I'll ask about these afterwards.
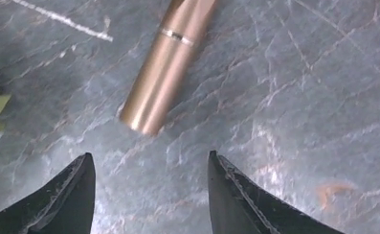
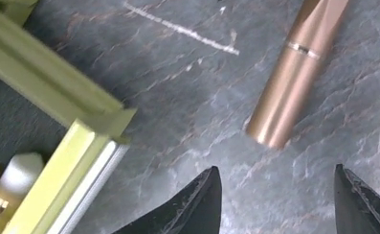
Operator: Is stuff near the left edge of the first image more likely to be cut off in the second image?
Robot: no
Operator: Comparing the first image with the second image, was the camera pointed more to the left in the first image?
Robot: no
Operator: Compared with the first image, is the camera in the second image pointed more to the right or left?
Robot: left
